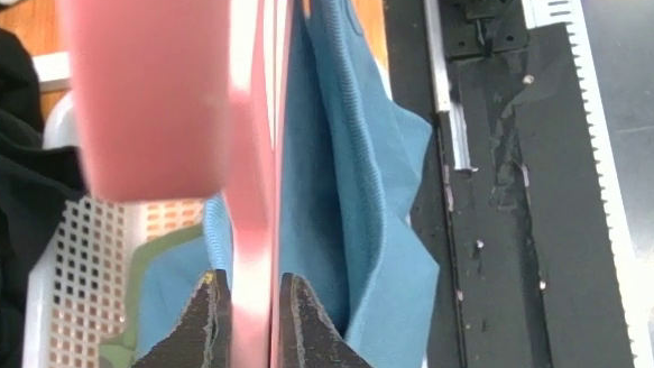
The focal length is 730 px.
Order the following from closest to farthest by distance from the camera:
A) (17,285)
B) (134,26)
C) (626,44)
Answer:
(134,26)
(17,285)
(626,44)

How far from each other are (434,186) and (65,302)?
1.018 feet

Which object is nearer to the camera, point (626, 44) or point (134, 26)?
point (134, 26)

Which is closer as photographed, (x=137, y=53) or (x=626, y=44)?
(x=137, y=53)

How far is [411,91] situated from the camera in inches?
25.54

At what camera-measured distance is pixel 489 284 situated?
1.863 feet

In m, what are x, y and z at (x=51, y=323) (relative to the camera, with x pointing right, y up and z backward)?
(-0.196, -0.099, -0.498)

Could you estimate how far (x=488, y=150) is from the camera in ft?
2.002

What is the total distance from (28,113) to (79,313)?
0.586 ft

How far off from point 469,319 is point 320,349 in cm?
47.8

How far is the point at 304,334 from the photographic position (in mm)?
107

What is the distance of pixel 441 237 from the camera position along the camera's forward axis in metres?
0.593

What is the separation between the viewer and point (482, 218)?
590mm

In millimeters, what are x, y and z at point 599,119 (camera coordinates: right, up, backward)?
(218, 51, -608)

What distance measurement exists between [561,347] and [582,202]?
4.54 inches

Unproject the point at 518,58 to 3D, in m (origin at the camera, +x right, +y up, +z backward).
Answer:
(0.161, 0.106, -0.638)

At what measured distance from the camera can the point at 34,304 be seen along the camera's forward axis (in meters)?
0.491

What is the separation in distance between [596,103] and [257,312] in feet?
1.826

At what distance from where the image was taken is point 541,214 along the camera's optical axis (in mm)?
582

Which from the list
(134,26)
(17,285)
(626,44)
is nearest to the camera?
(134,26)

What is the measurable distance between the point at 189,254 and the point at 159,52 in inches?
18.45

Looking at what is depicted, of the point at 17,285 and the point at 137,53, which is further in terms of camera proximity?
the point at 17,285

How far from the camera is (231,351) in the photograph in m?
0.103
